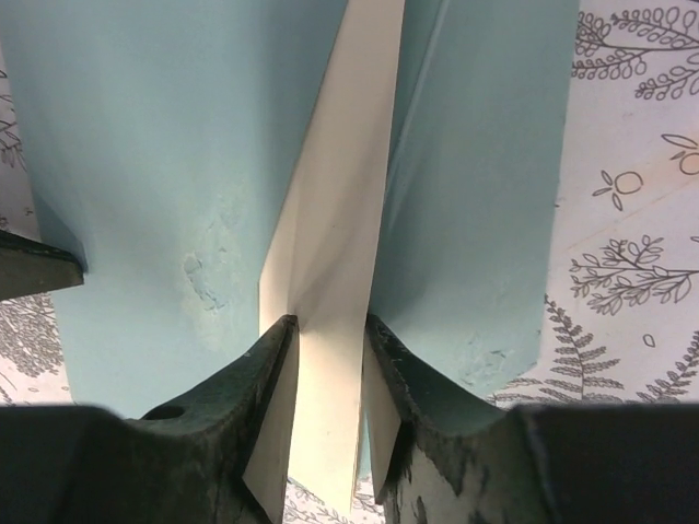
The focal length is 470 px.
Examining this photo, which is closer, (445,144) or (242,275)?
(445,144)

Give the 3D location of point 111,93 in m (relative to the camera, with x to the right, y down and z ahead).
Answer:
(-0.065, -0.046, 0.126)

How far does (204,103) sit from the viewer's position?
0.401 ft

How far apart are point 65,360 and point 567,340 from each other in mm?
198

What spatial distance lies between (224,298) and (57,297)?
73mm

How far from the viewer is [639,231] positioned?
118 millimetres

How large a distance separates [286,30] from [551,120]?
0.210 ft

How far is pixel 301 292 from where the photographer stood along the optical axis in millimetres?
146

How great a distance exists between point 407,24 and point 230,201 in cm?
6.8

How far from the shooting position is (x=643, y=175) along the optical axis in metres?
0.111

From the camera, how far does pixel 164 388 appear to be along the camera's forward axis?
0.639 feet

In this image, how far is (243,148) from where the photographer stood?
0.127 m

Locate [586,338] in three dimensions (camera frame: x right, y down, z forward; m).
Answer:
(0.069, 0.022, 0.139)

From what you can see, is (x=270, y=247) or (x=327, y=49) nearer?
(x=327, y=49)

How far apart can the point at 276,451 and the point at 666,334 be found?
0.110 metres

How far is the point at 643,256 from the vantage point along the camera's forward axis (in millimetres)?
122

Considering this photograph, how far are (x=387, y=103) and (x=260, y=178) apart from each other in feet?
0.135

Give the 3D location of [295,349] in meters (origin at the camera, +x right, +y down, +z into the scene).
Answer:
(-0.015, 0.025, 0.134)

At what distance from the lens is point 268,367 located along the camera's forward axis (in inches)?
3.83

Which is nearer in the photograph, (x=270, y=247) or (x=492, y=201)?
(x=492, y=201)

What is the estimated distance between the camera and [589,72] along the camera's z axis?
0.102 m
